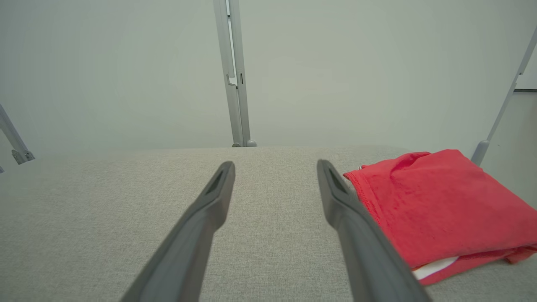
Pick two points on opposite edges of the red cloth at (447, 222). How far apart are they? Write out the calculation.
Actual size: about 16.0 cm
Endpoints: (430, 153), (460, 272)
Size in the image = sqrt((460 - 430)^2 + (272 - 153)^2) = 123 px
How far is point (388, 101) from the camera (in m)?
0.76
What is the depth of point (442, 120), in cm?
77.9
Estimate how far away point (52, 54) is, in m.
0.71
